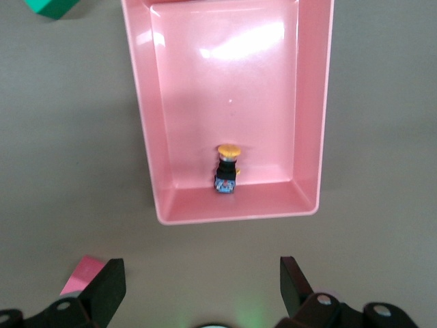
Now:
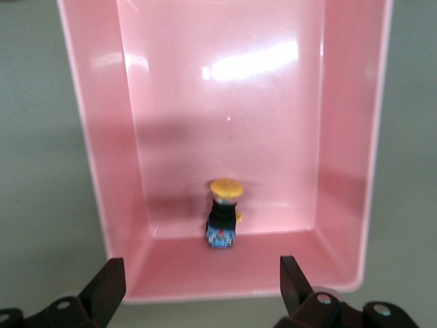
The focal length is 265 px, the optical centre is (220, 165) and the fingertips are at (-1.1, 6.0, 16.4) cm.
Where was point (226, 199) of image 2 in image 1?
[229, 157]
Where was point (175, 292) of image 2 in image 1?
[196, 218]
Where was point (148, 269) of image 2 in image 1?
[175, 207]
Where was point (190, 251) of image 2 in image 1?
[203, 196]
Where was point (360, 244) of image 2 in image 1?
[317, 184]
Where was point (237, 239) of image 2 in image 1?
[237, 187]
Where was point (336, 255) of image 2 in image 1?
[304, 195]
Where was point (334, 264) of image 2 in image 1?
[303, 201]
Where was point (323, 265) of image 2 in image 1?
[295, 202]
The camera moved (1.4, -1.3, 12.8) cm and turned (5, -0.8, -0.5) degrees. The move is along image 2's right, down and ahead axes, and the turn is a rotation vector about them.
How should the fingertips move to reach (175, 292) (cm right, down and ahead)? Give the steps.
Match in image 1: (196, 218)
Lens distortion: small
Corrected for the turn = (196, 218) rotated by (-5, 0.8, 0.5) degrees = (199, 242)
Disparity in y = 242 − 292 = -50 px
Pixels from centre = 242 − 165 = 77 px
Depth = (focal length × move down − pixels from centre × move ahead) / disparity = (265 × (-1.3) − 77 × 12.8) / (-50) = (-344.5 − 985.6) / (-50) = -1330.1 / (-50) = 26.6 cm
Right of the camera ≈ -4.5 cm
Down from the camera ≈ 12.9 cm
From the fingertips = (right, down, depth) − fingertips = (-4.5, 12.9, 26.6) − (-1.1, 6.0, 16.4) = (-3.4, 6.9, 10.2) cm
Is that point where the fingertips would close? no
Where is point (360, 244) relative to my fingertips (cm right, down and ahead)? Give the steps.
Match in image 1: (317, 184)
Lens distortion: small
Corrected for the turn = (317, 184) rotated by (-5, 0.8, 0.5) degrees = (322, 208)
Disparity in x = 322 − 360 = -38 px
Pixels from centre = 322 − 220 = 102 px
Depth = (focal length × move right − pixels from centre × move ahead) / disparity = (265 × 1.4 − 102 × 12.8) / (-38) = (371 − 1305.6) / (-38) = -934.6 / (-38) = 24.6 cm
Right of the camera ≈ 13.2 cm
Down from the camera ≈ 7.5 cm
From the fingertips = (right, down, depth) − fingertips = (13.2, 7.5, 24.6) − (-1.1, 6.0, 16.4) = (14.3, 1.5, 8.2) cm
Is that point where the fingertips would close? no
